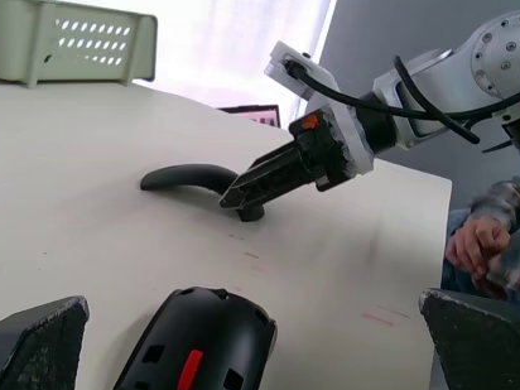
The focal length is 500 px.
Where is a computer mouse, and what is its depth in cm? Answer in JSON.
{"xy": [192, 372], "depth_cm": 20.6}
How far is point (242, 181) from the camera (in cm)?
41.2
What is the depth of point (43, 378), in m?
0.08
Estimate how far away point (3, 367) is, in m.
0.07
